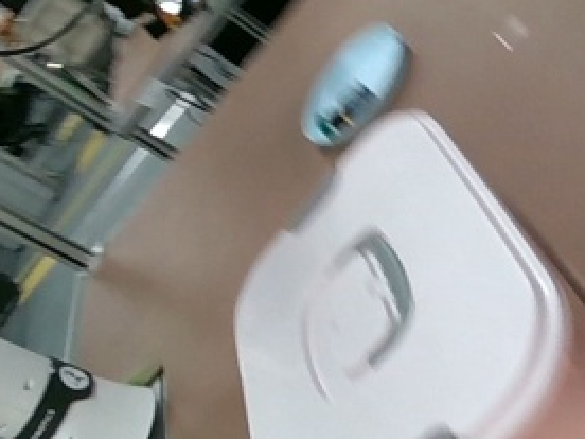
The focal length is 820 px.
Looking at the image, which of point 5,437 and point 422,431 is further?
point 5,437

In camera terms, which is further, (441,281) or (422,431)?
(441,281)

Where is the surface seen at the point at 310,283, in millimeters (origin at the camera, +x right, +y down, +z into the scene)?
(15, 47, 615)

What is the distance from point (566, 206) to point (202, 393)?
539mm

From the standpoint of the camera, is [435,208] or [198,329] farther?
[198,329]

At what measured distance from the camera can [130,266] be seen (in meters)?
1.492

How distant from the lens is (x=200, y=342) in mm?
1097

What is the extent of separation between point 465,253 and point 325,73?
801mm

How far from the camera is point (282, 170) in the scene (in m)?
1.170

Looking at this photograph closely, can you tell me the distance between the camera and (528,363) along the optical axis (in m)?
0.393

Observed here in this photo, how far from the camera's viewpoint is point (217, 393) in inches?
38.88

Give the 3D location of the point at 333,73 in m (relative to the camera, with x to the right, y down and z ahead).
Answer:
(0.061, -0.205, 1.162)

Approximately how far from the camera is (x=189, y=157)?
5.065 feet

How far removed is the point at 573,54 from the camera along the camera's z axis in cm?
75.9

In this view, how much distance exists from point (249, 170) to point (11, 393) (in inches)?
18.40

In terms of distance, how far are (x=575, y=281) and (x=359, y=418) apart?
23.0 cm

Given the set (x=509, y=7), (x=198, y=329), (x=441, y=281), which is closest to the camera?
(x=441, y=281)

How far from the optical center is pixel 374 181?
613mm

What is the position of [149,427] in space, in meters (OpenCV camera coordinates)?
(-0.177, 0.263, 1.065)

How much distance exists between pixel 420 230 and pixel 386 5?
72.8 cm

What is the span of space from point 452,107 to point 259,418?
455mm

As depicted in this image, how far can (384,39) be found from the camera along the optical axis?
3.564 feet

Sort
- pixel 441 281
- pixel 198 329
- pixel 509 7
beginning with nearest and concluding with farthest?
pixel 441 281
pixel 509 7
pixel 198 329
